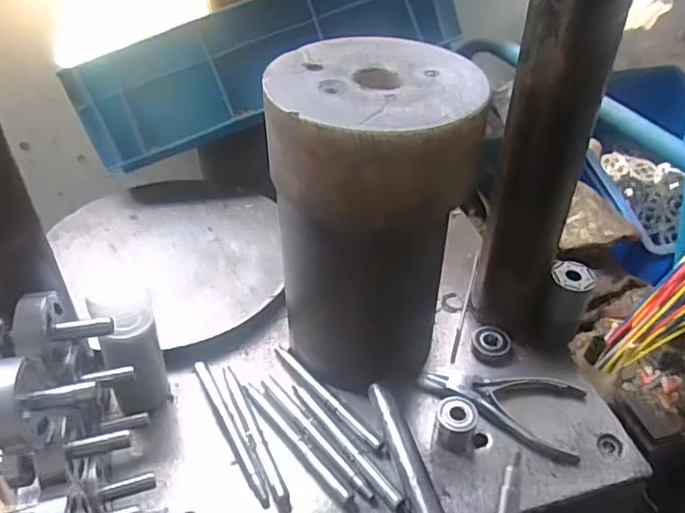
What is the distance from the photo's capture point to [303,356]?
0.519 metres

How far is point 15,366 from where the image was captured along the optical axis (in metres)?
0.332

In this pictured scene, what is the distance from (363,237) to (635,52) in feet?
3.127

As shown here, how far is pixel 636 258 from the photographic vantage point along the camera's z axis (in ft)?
2.770

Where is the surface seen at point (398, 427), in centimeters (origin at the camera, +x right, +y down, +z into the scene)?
(4.3, 13.2, 46.1)

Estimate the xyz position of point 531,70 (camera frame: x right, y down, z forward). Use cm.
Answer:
(13.2, -13.0, 41.3)

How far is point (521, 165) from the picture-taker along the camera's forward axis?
466 mm

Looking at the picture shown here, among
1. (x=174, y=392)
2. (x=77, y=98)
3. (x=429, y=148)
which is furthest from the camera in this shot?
(x=77, y=98)

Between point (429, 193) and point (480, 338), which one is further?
point (480, 338)

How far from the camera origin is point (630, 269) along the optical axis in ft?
2.797

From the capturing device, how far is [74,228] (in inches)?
25.61

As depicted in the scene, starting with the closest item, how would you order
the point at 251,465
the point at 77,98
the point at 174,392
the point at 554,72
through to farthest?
the point at 554,72 → the point at 251,465 → the point at 174,392 → the point at 77,98

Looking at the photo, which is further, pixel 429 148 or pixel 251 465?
pixel 251 465

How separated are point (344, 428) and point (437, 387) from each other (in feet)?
0.298

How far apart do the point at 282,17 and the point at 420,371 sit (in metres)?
0.404

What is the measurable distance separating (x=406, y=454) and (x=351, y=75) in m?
0.275

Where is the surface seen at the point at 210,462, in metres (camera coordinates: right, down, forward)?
(-0.101, 0.159, 0.464)

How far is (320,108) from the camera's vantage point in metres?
0.358

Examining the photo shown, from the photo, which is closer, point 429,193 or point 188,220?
point 429,193

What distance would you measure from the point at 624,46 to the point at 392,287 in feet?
3.004

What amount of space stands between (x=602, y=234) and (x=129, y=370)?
1.892 ft

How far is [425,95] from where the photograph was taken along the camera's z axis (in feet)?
1.231

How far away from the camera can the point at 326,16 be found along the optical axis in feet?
2.141
